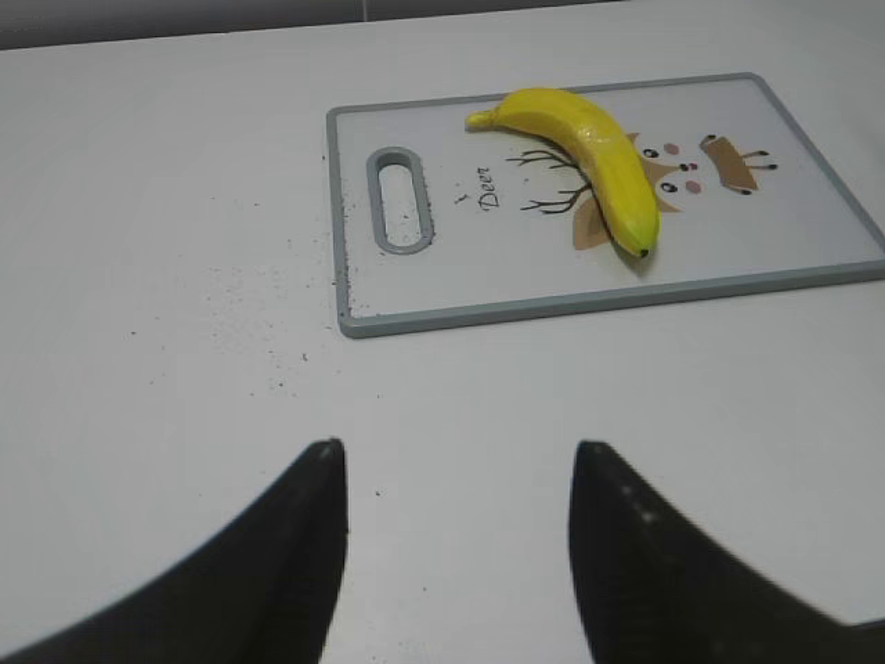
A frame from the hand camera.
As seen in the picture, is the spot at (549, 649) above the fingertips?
Nope.

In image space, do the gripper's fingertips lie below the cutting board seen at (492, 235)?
Yep.

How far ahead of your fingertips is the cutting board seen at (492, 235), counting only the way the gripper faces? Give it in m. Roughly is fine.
Close to 0.34 meters.

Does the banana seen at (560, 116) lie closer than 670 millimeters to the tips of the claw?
Yep.

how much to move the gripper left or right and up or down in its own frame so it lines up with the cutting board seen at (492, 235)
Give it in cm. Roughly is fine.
Move the gripper 3 centimeters right and 4 centimeters down.

